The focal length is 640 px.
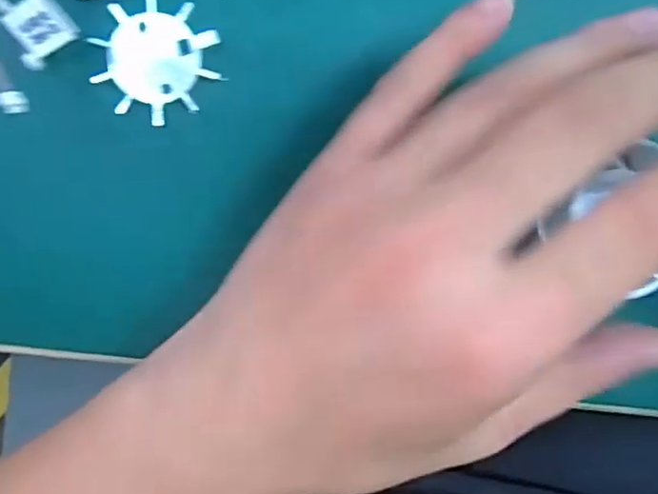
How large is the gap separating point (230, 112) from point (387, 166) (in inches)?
2.82

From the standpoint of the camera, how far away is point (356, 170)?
0.172m

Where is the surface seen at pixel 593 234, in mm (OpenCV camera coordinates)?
(58, -3, 148)

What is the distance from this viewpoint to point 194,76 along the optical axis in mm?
207

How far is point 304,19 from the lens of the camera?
0.216 meters

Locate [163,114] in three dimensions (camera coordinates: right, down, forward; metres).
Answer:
(-0.055, -0.044, 0.208)

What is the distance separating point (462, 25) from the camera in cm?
18.0

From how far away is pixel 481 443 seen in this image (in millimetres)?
190

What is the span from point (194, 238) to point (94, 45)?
0.072m

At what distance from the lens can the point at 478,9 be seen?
0.589ft

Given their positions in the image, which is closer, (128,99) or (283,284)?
(283,284)

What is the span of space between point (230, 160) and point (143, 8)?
5.7cm

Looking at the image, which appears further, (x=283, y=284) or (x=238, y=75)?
(x=238, y=75)

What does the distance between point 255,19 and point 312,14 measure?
0.065ft

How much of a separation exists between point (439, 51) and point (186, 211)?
0.325 ft

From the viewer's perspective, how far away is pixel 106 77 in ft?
0.672

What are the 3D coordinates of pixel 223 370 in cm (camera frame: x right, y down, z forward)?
(-2.9, 3.4, 17.6)

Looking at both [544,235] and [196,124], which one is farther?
[196,124]

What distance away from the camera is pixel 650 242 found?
0.147 m

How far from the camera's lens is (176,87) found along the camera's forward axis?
206 mm

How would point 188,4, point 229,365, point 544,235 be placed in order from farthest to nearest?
1. point 188,4
2. point 229,365
3. point 544,235

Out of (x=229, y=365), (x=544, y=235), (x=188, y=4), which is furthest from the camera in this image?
(x=188, y=4)
